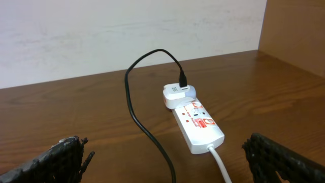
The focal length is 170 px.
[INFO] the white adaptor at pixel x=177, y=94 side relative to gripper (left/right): right
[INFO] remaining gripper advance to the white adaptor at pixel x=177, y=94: 0.243 meters
